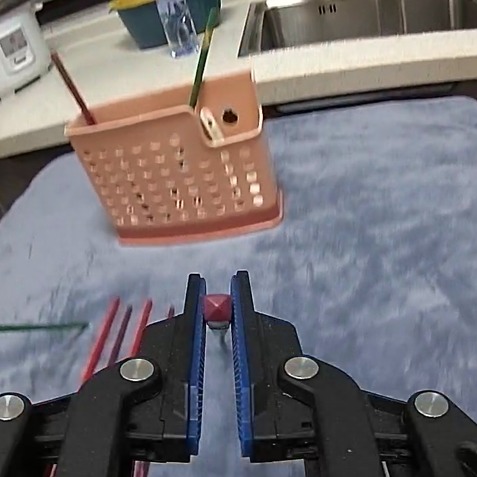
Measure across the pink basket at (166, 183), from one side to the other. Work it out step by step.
True size ≈ 15.6 cm
Opposite edges: (156, 91), (191, 240)
Size in the image = sqrt((191 - 156)^2 + (240 - 91)^2) = 153 px
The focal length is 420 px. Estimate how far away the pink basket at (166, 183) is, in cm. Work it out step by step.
Depth = focal length * true size / size in the image = 420 * 15.6 / 153 = 42.8 cm
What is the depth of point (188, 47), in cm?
77.4
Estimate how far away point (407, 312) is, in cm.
28.2
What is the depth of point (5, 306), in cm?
41.2
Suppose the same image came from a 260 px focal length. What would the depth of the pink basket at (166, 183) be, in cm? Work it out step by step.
Depth = focal length * true size / size in the image = 260 * 15.6 / 153 = 26.5 cm
